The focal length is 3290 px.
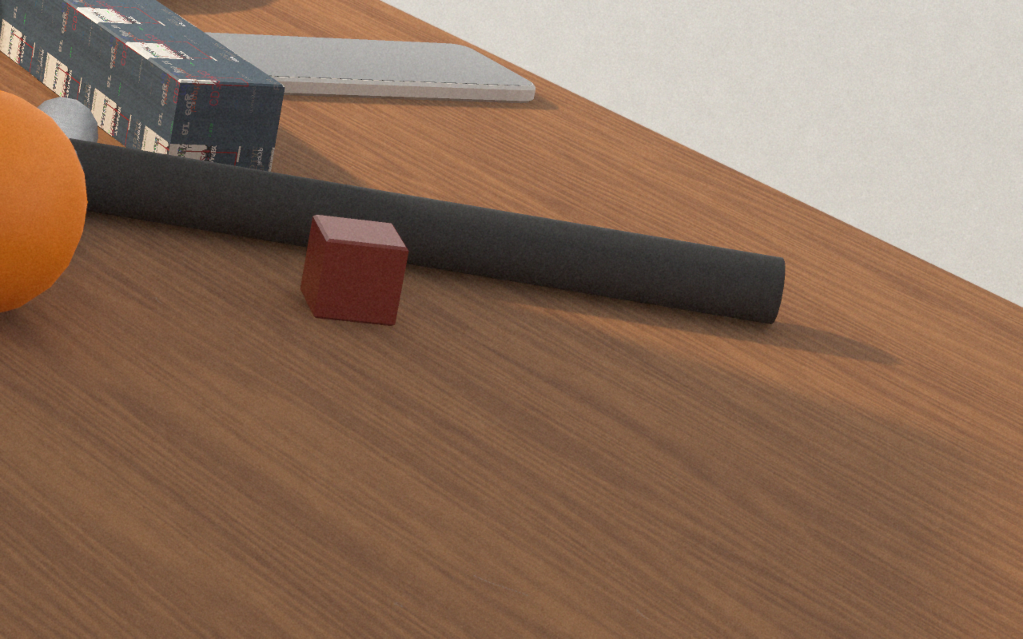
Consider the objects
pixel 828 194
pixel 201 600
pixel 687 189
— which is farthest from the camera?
pixel 828 194

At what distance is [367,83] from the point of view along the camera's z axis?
1430 mm

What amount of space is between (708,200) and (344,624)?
0.531m

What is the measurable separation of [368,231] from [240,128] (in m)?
0.147

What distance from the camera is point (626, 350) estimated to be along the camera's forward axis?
115.5 centimetres

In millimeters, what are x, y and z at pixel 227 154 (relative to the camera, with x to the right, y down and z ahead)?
(-109, -63, 1262)

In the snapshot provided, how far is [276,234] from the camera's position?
3.900 ft

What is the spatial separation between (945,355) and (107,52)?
1.149 feet

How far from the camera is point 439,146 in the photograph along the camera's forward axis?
4.517ft

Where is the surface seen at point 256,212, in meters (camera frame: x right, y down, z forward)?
(-0.092, -0.038, 1.183)

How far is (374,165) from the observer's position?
4.357 ft

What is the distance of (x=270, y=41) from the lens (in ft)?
4.804

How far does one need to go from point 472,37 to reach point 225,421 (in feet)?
13.901

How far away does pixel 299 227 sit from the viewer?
3.891 ft

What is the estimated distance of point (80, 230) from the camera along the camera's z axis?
1.051 m

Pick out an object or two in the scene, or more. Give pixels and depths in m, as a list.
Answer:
- cube (353,270): 1.120 m

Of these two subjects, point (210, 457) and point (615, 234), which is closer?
point (210, 457)

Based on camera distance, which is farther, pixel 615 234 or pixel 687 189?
pixel 687 189
